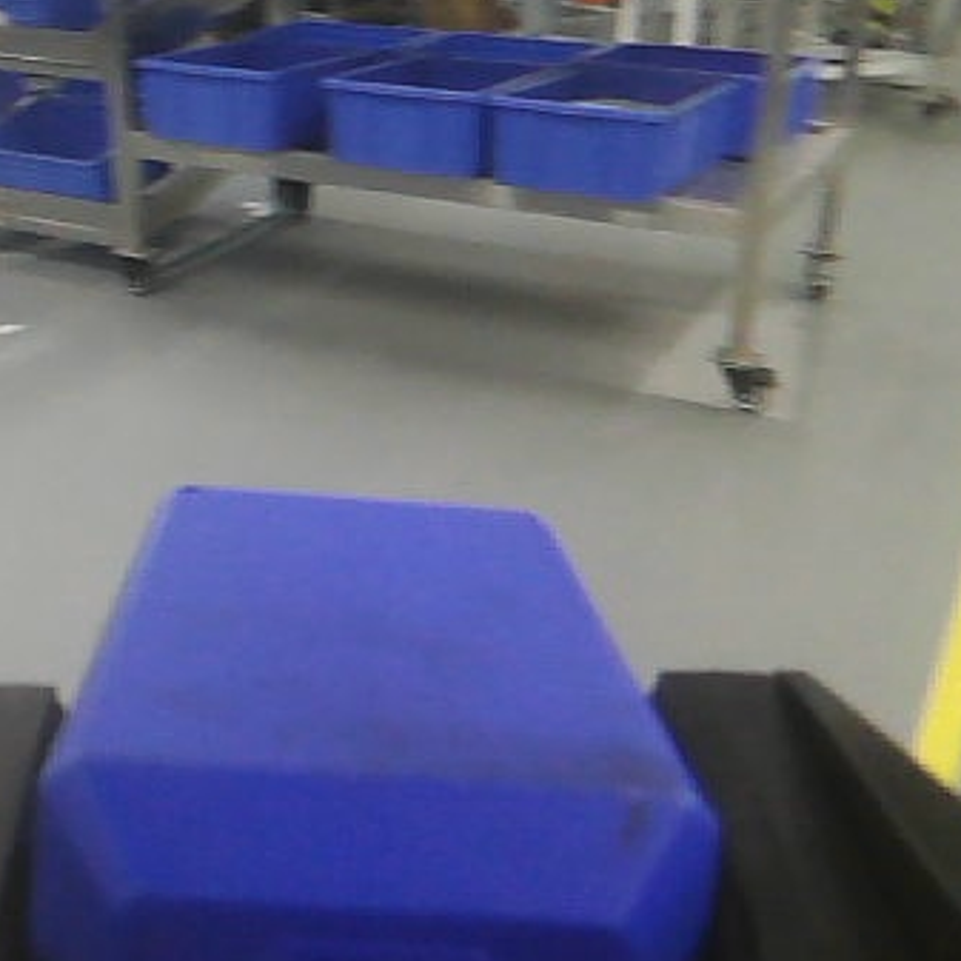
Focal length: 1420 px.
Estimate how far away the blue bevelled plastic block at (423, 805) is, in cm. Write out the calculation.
True span ~ 4.1 cm
Opposite edges: (41, 805), (705, 805)
Span in the image = 705 - 41 = 664 px
Distance from the camera = focal length * true span / span in the image = 1420 * 4.1 / 664 = 8.8 cm
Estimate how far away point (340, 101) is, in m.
2.693
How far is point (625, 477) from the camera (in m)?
2.317
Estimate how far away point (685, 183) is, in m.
2.590
